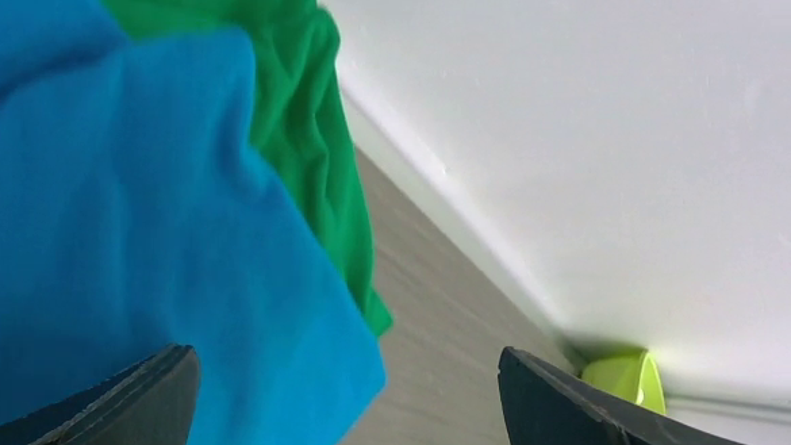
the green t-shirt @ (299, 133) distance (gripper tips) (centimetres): 10.9
